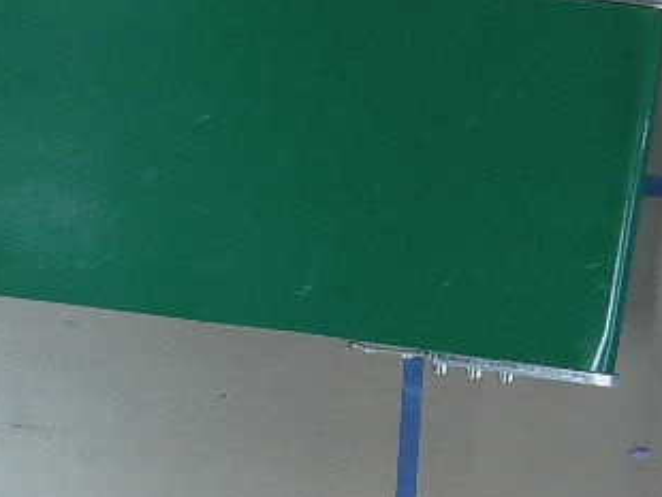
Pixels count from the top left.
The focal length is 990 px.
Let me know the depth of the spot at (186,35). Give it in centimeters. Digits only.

40.7

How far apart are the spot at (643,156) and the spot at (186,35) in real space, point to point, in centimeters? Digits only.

19.4

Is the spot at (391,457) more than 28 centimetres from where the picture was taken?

Yep.

